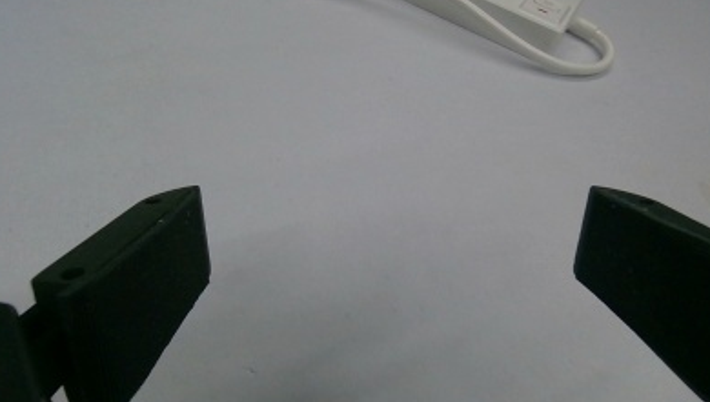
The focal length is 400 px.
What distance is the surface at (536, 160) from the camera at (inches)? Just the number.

8.0

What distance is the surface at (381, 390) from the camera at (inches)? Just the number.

5.1

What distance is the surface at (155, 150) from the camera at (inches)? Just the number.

6.9

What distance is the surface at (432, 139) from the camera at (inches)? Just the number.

7.9

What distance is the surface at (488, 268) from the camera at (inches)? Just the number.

6.4

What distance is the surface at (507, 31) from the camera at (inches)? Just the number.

9.8

